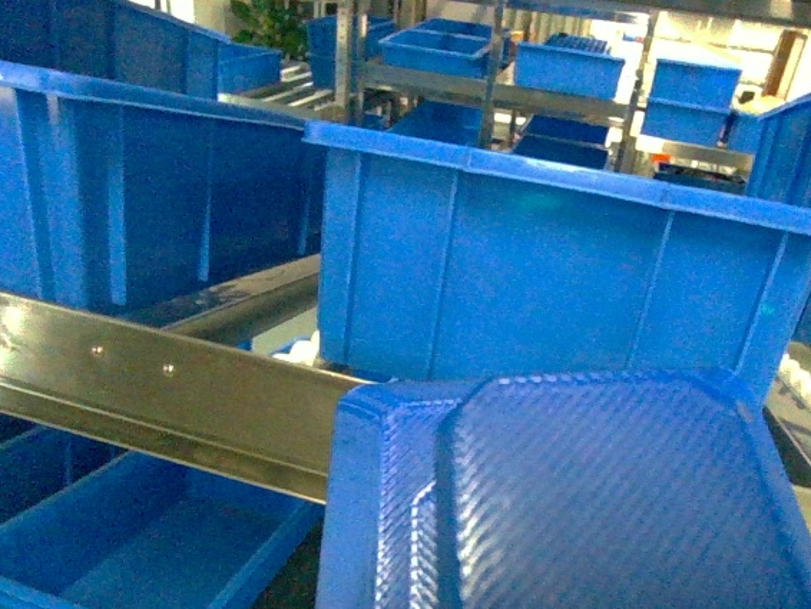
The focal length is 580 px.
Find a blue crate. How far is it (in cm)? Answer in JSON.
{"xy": [664, 275], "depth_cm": 36.8}
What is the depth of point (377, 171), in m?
0.39
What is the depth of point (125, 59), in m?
1.04
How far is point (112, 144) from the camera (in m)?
0.40
